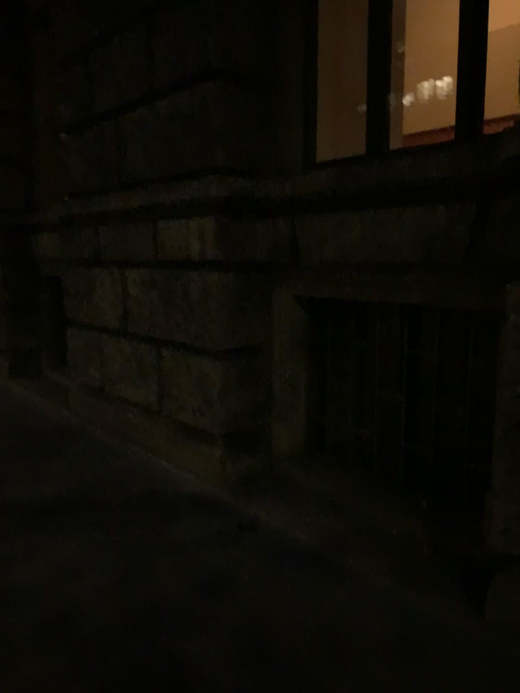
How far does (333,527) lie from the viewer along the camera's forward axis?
113 inches

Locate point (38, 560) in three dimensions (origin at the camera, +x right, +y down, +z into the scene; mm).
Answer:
(-1035, 1038, 2711)

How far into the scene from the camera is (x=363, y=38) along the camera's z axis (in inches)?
160

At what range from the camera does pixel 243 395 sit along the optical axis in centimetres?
347

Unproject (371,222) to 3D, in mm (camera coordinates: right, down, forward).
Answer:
(538, -561, 2777)

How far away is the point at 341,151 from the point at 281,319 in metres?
1.38

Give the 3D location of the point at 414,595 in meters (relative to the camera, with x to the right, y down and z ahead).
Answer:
(0.62, 1.03, 2.33)

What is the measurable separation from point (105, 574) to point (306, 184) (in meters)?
2.10

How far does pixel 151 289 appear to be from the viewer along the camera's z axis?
3834 millimetres

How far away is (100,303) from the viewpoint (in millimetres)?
4484

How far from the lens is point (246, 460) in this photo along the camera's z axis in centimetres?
350

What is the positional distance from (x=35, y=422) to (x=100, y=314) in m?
1.15

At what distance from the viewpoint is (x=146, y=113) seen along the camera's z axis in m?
3.65

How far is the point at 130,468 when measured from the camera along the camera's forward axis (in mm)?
3828

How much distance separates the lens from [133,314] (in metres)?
4.07
